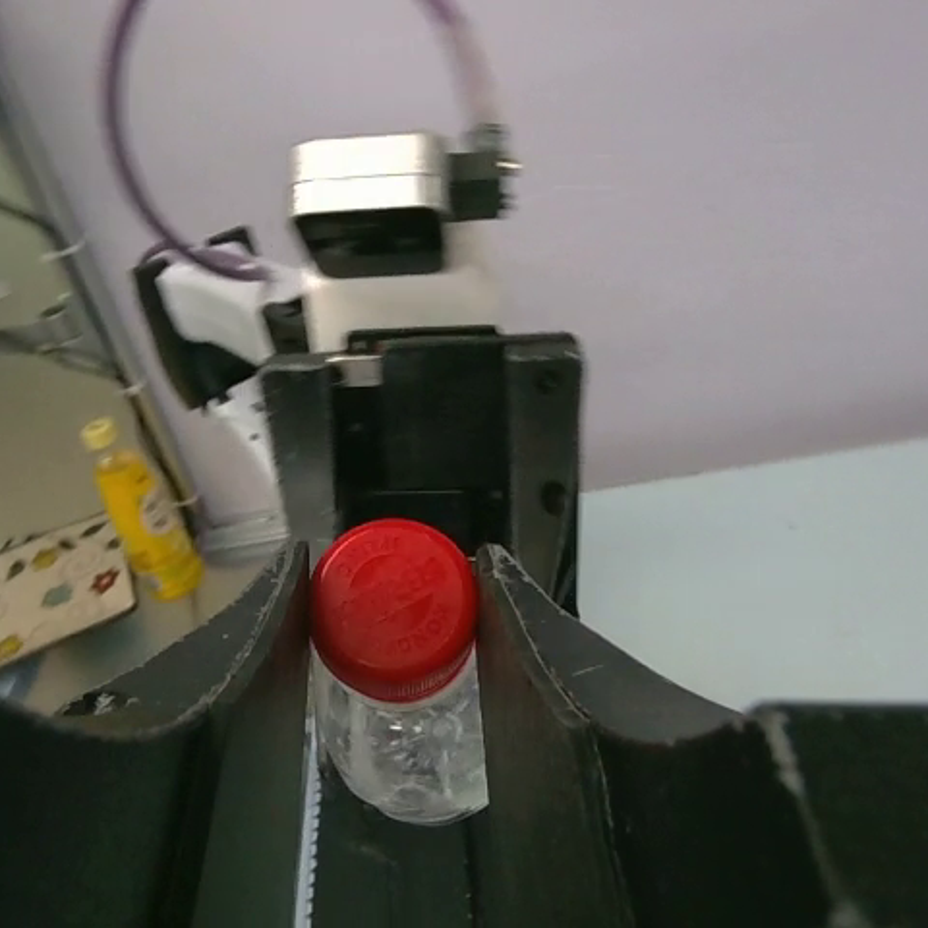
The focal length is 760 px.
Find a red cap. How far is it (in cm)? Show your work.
Location: (391, 584)
Opposite edges: (391, 701), (397, 519)
Span in pixels = √((397 − 391)² + (701 − 519)²) = 182 px
True span ≈ 3.1 cm
Depth = focal length × true span ÷ span in pixels = 760 × 3.1 ÷ 182 = 12.9 cm
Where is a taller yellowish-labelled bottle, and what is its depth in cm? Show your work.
Location: (138, 503)
Opposite edges: (110, 521), (166, 495)
Span in pixels = √((166 − 110)² + (521 − 495)²) = 62 px
True span ≈ 6.2 cm
Depth = focal length × true span ÷ span in pixels = 760 × 6.2 ÷ 62 = 76.0 cm
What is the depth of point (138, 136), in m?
0.68
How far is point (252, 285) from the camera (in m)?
0.42
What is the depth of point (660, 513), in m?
0.81
